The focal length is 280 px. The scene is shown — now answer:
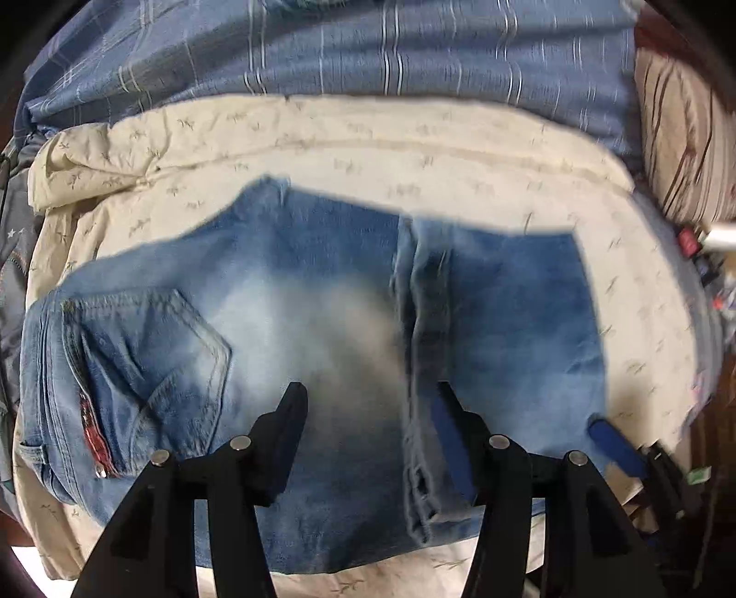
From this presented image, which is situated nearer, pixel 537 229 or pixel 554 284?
pixel 554 284

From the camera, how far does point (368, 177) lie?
8.27 inches

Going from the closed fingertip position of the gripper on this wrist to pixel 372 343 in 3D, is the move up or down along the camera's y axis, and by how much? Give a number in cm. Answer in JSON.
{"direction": "up", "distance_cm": 2.1}

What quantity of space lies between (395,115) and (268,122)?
13.4 cm

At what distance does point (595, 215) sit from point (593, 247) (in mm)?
50

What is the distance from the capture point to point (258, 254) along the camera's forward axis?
15.7 centimetres

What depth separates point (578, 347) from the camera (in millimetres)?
145

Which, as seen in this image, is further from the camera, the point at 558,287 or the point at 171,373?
the point at 558,287

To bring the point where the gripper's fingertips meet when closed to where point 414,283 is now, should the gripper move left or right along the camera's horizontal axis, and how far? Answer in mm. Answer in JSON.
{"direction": "right", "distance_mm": 26}

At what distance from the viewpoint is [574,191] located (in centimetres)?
22.0

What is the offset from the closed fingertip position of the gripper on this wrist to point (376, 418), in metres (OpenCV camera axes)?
(0.005, 0.016, 0.003)

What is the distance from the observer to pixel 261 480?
0.209 ft

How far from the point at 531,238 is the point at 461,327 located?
91 mm

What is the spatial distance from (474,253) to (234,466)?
15.9cm

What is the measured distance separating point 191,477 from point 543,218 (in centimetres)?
28.6

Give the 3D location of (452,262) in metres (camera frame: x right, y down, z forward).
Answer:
(0.049, -0.031, 0.154)

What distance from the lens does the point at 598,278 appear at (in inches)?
7.30

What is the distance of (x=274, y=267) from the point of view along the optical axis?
0.506 ft

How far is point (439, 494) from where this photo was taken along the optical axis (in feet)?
0.33

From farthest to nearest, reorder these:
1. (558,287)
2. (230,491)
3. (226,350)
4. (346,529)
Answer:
(558,287), (226,350), (346,529), (230,491)

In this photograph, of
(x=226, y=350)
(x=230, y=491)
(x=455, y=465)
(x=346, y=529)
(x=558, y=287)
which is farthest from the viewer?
(x=558, y=287)

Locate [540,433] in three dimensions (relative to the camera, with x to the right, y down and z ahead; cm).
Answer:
(10.1, 6.9, 13.1)

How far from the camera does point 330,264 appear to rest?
0.16 meters

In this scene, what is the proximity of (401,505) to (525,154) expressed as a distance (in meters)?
0.33

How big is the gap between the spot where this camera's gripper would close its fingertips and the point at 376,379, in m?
0.01

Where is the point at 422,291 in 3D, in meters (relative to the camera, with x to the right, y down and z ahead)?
(0.030, -0.013, 0.146)

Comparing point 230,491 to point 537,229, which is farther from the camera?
point 537,229
